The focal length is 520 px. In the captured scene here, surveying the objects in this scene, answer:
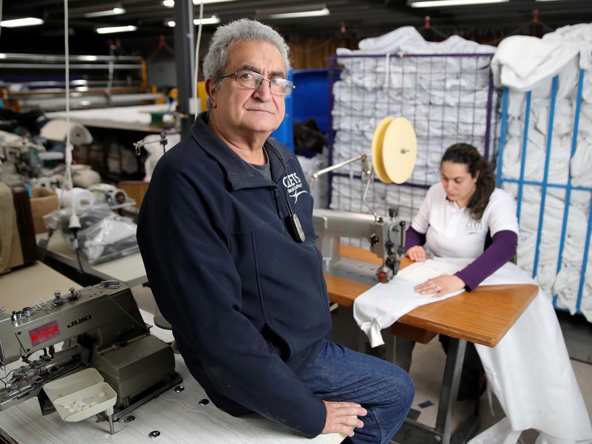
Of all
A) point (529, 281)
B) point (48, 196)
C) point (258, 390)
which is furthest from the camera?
point (48, 196)

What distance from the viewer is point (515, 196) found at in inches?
127

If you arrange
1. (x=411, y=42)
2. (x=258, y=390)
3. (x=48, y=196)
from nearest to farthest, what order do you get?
(x=258, y=390) < (x=48, y=196) < (x=411, y=42)

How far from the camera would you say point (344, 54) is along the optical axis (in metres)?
3.66

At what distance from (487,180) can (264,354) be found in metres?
1.50

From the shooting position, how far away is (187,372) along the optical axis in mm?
1486

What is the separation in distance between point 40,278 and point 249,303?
131cm

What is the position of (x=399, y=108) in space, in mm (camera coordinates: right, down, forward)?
(710, -773, 3545)

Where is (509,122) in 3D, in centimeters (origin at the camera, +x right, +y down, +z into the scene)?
(130, -61, 317)

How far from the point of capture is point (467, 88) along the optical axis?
3.24 meters

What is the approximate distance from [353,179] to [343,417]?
2.81 meters

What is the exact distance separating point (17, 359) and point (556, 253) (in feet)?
9.71

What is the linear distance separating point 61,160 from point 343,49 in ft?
9.75

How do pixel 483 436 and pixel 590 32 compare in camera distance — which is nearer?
pixel 483 436

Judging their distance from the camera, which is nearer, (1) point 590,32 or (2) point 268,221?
(2) point 268,221

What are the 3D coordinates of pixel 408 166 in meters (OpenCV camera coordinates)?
(0.48, -0.24, 2.19)

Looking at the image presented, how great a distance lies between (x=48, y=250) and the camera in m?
2.50

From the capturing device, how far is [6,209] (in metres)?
2.14

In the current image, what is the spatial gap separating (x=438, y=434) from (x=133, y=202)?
75.1 inches

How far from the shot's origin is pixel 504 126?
10.4 ft

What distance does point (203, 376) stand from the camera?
1283 millimetres

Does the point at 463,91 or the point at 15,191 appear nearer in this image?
the point at 15,191

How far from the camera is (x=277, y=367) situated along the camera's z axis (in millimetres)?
1189
